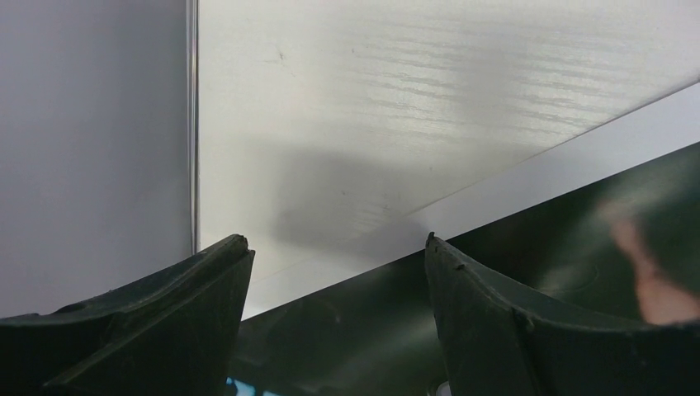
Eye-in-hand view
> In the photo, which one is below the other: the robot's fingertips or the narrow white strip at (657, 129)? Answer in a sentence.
In the photo, the robot's fingertips are below the narrow white strip at (657, 129).
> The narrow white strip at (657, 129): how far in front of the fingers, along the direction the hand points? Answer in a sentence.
Ignoring sideways offset, the narrow white strip at (657, 129) is ahead of the fingertips along the gripper's axis by 0.007m.
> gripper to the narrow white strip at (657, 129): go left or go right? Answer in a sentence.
In this image, the narrow white strip at (657, 129) sits on the gripper's right.
